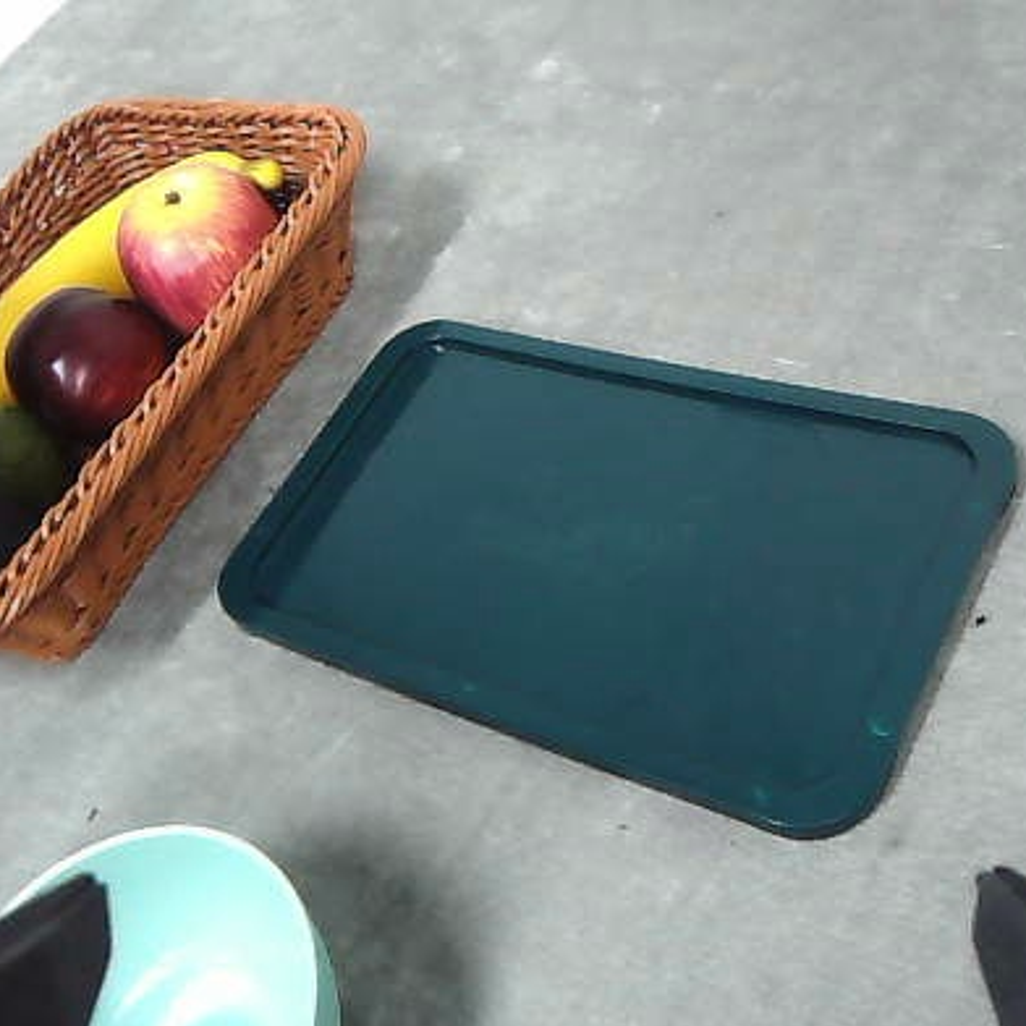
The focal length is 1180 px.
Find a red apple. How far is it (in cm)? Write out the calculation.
Position in the image: (194, 236)
Endpoints: (134, 297), (234, 169)
Size in the image = √((234 - 134)² + (297 - 169)²) = 162 px
Physical size ≈ 6.8 cm
Distance from the camera = focal length × physical size / size in the image = 1180 × 6.8 / 162 = 49.5 cm
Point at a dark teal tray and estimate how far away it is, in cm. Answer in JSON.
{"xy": [626, 564], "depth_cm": 41.4}
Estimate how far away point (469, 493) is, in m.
0.455
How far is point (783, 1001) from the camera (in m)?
0.322
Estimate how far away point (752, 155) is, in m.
0.521
